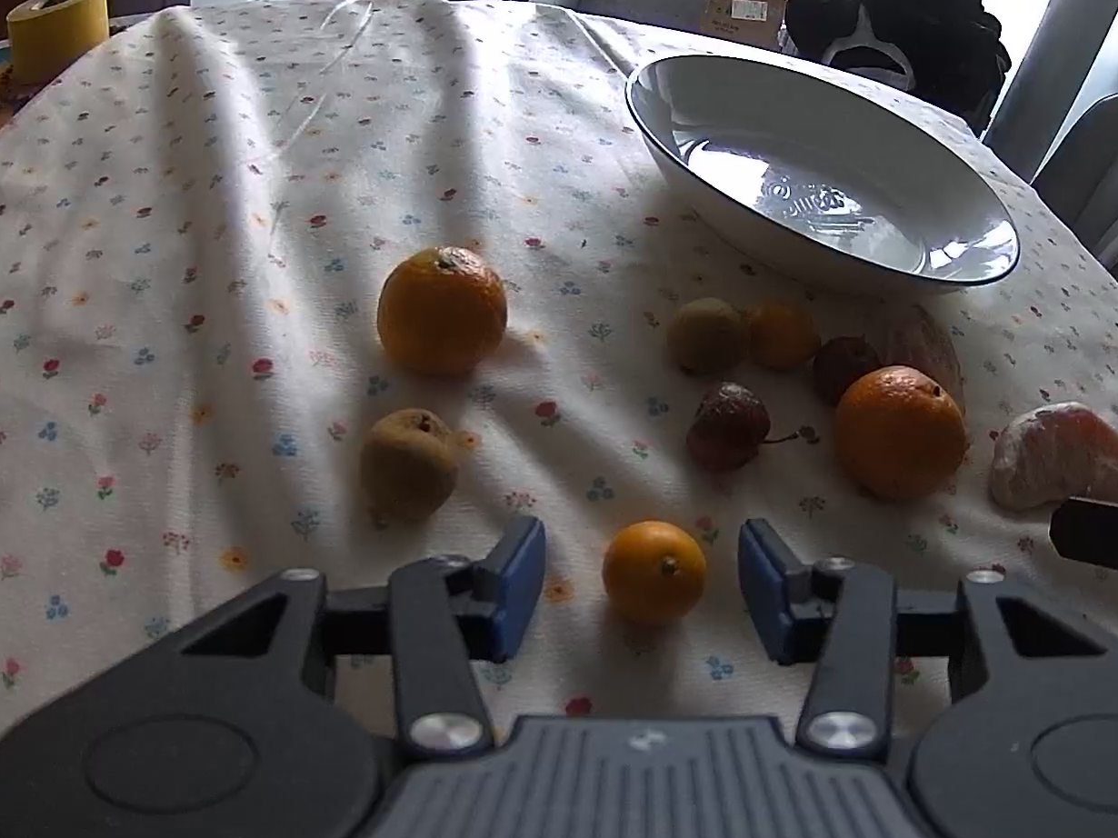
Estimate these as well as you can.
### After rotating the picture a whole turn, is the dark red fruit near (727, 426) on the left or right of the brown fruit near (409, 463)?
right

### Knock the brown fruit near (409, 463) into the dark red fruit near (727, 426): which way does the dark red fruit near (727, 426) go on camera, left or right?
right

